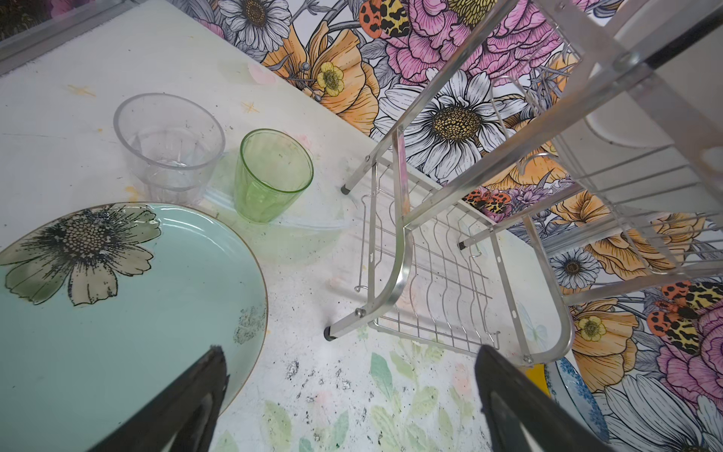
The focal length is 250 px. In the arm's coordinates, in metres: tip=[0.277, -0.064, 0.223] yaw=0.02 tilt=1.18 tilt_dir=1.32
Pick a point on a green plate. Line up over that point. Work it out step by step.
Green plate: pixel (136, 313)
Going straight down, the gripper lands at: (228, 397)
Error right in the image ≈ -0.093 m
Error up in the image ≈ 0.057 m
Image right, in the arm's axes = (cos(yaw), sin(yaw)) = (cos(0.02), sin(0.02)) = (1.000, 0.020)
Image up, in the arm's axes = (-sin(yaw), cos(yaw)) = (-0.020, 1.000)
Move = error right × image right + error up × image up = -0.093 × (1.000, 0.020) + 0.057 × (-0.020, 1.000) = (-0.094, 0.055) m
New position = tip + move = (0.277, -0.064) + (-0.094, 0.055) = (0.183, -0.009) m
Distance to move = √((-0.094)² + 0.055²) = 0.109 m
Lined up before the move (within 0.02 m)? 0.109 ≥ 0.02, so no
